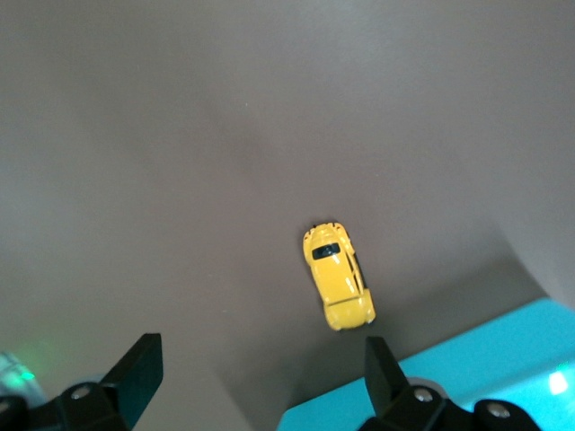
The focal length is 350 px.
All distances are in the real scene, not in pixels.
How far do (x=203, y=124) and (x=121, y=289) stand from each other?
208 mm

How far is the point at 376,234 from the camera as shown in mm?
331

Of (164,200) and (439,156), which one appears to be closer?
(439,156)

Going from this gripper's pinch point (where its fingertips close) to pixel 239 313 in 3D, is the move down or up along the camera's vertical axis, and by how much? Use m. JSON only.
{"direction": "down", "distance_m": 0.044}

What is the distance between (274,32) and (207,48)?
0.216 feet

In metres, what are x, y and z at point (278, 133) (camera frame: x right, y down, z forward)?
(-0.011, -0.079, 0.329)

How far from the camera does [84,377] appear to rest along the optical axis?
16.53 inches

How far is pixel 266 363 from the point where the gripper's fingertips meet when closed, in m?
0.233

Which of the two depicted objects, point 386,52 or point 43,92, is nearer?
point 386,52

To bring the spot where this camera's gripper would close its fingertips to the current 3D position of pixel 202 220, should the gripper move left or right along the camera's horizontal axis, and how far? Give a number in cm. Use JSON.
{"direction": "left", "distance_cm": 7.9}

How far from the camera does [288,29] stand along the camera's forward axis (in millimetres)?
310

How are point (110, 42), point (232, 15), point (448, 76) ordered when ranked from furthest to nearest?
point (110, 42) > point (232, 15) > point (448, 76)

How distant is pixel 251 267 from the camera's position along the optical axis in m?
0.358

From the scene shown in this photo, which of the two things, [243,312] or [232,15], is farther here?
[243,312]

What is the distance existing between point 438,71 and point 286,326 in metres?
0.282

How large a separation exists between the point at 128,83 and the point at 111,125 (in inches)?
1.81

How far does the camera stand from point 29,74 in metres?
0.361

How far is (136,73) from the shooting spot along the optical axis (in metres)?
0.342

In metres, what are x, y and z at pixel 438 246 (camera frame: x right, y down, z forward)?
(0.139, 0.028, 0.322)

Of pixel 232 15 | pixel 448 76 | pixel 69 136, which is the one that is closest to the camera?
pixel 448 76

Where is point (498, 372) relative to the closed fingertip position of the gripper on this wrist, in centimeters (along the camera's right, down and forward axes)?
(16.6, 5.6, 9.2)

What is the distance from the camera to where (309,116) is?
32.1 centimetres

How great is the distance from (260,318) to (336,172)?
171 millimetres

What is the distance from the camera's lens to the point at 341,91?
0.312 meters

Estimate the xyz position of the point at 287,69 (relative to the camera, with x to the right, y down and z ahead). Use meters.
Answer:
(-0.002, -0.135, 0.317)

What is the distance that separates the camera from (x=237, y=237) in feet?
1.163

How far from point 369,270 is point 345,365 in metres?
0.107
